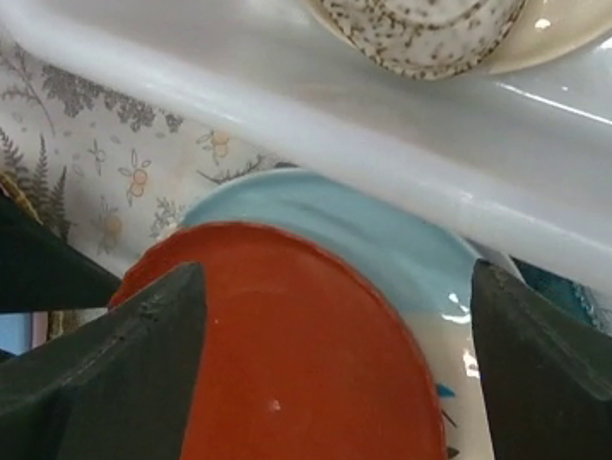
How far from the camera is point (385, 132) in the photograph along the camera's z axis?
202 mm

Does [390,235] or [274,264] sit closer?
[390,235]

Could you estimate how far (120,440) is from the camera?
0.096 m

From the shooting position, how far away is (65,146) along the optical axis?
41.8cm

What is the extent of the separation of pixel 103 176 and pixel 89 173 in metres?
0.011

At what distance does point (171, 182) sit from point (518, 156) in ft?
0.726

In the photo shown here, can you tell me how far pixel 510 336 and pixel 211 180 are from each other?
0.912 feet

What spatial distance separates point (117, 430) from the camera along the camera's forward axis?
95mm

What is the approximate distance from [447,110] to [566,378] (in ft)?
0.642

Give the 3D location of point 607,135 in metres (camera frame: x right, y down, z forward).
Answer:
(0.128, -0.040, 0.275)

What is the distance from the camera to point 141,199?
15.63 inches

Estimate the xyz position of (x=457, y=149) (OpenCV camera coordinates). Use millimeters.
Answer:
(47, -25, 206)

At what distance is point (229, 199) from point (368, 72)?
0.082m

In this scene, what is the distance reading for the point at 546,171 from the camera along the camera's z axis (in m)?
0.209

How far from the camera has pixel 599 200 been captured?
0.190 metres

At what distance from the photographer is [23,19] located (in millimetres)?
249

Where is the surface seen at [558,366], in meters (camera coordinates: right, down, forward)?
(0.033, 0.018, 0.088)

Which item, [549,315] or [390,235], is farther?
[390,235]

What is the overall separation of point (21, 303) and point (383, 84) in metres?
0.210

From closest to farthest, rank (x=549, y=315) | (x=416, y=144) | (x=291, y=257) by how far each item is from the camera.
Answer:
1. (x=549, y=315)
2. (x=416, y=144)
3. (x=291, y=257)

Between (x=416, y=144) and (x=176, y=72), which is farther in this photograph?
(x=176, y=72)

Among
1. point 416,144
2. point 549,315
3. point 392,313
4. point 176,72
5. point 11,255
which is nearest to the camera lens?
point 549,315

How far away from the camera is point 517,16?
261 mm
